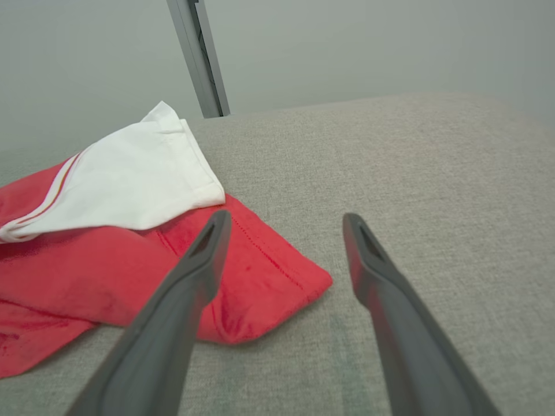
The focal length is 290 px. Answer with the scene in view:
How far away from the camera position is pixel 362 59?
570 millimetres

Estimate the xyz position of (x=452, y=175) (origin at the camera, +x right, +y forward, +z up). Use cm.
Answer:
(13.2, 20.6, 2.4)

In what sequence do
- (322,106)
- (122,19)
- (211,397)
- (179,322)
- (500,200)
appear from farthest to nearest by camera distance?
(122,19), (322,106), (500,200), (211,397), (179,322)

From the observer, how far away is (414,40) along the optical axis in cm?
54.3

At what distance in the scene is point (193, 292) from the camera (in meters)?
0.074

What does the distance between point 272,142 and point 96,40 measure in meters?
0.510

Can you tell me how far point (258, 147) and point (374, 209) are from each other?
133 millimetres

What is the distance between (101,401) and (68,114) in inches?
30.69

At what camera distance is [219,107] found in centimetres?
65.2

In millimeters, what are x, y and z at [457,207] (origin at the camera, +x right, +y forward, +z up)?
(120, 182, 1)

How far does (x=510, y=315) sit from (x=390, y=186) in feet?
0.348

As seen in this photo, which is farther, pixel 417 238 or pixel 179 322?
pixel 417 238

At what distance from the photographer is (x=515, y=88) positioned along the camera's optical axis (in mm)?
594

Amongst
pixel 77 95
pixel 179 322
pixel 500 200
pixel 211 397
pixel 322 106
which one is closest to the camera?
pixel 179 322

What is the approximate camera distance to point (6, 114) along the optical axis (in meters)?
0.641

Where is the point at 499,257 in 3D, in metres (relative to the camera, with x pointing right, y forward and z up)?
(0.125, 0.151, -0.028)

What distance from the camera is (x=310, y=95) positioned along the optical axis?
62.0 cm

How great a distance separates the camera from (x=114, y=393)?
0.051 metres

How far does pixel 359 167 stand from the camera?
8.91 inches

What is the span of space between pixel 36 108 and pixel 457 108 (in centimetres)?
81.8

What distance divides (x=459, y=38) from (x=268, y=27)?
0.383 m

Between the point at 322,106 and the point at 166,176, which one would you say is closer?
the point at 166,176

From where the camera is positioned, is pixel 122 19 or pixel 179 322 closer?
pixel 179 322
